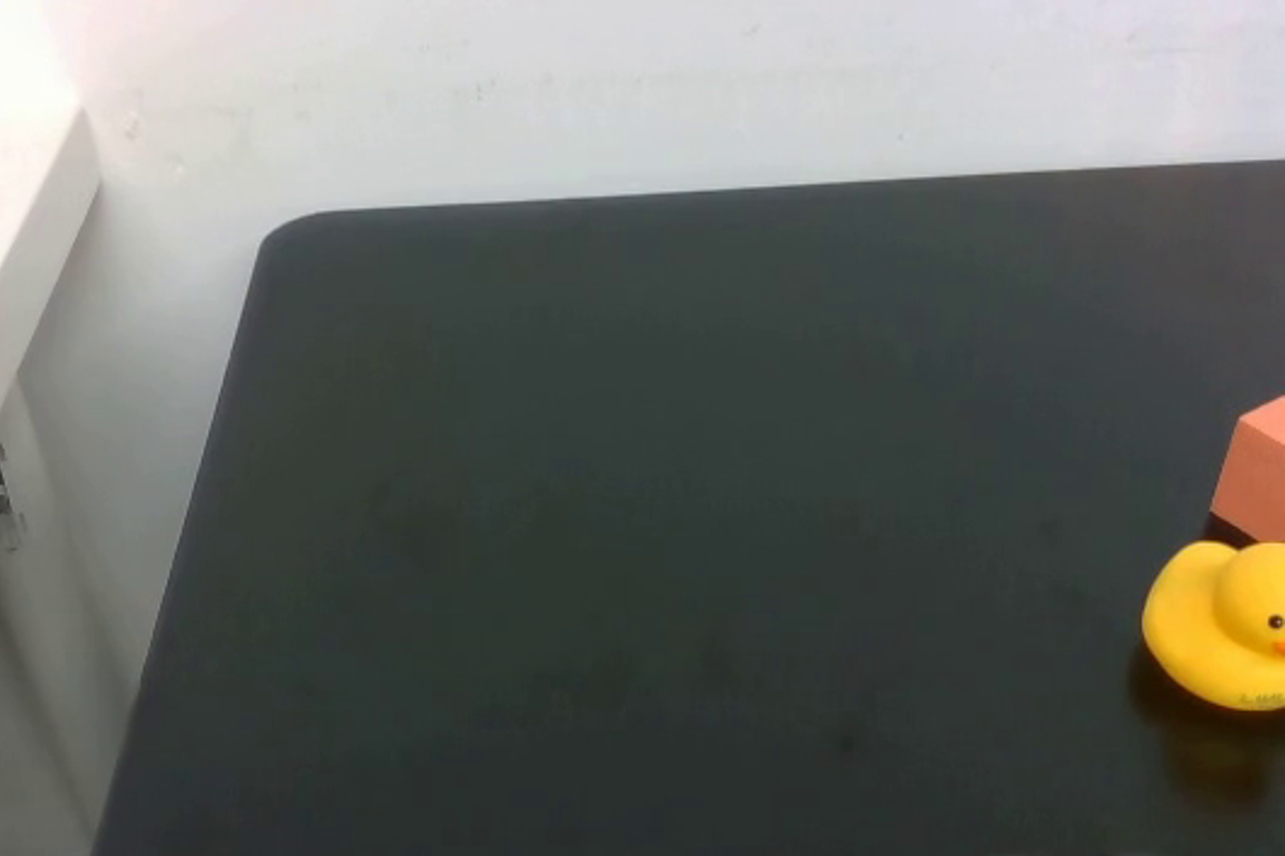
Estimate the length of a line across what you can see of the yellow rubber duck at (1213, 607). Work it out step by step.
Physical size ≈ 5.0 cm
Edge pixels: (1213, 541), (1213, 704)
Apparent size = 704 − 541 = 163 px
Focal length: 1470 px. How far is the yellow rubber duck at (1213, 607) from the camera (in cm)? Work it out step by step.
Distance from the camera = focal length × physical size ÷ apparent size = 1470 × 5.0 ÷ 163 = 45.1 cm
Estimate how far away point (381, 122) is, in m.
0.697
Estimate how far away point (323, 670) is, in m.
0.478
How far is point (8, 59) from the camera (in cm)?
68.9
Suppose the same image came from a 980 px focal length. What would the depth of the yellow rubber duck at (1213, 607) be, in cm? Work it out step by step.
Distance from the camera = focal length × physical size ÷ apparent size = 980 × 5.0 ÷ 163 = 30.1 cm
